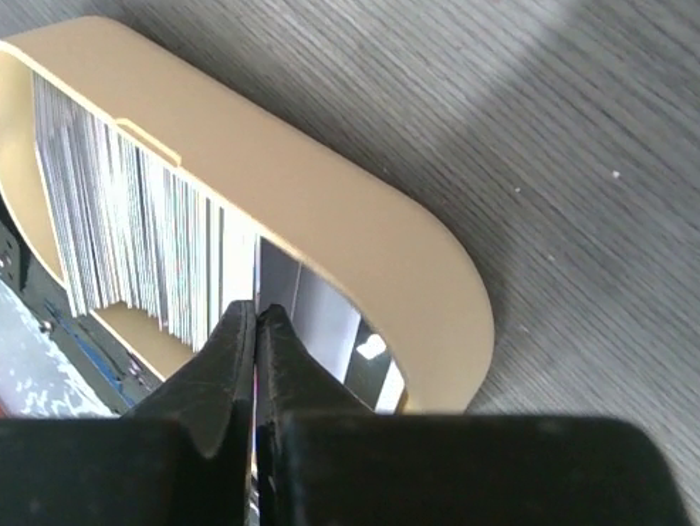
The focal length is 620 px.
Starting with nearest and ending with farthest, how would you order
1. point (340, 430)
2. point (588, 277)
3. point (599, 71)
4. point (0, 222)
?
point (340, 430) → point (599, 71) → point (588, 277) → point (0, 222)

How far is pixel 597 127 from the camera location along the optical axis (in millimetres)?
126

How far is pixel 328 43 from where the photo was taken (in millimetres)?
153

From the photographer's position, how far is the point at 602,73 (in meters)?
0.120

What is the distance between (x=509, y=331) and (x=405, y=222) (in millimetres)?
43

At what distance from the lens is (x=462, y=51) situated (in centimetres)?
13.4

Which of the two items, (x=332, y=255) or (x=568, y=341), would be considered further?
(x=568, y=341)

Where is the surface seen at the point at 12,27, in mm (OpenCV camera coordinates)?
(-147, -103, 246)

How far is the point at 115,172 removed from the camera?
0.181m

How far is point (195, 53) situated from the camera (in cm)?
18.4

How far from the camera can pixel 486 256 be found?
0.519 feet

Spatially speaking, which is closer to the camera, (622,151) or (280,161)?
(622,151)

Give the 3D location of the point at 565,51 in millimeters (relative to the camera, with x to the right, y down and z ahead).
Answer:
(41, -40, 122)

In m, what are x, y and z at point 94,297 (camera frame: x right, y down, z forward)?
(-0.095, 0.013, 0.218)

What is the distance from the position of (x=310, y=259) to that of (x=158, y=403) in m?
0.054

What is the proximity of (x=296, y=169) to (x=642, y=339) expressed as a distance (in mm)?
87

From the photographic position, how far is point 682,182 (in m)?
0.122

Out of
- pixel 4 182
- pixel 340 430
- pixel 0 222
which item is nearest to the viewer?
pixel 340 430

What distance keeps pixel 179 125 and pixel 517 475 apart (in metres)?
0.139

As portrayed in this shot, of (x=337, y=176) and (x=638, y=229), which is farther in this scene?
(x=337, y=176)

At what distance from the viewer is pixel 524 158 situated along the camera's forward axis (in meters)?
0.139

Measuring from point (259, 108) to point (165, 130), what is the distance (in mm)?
29
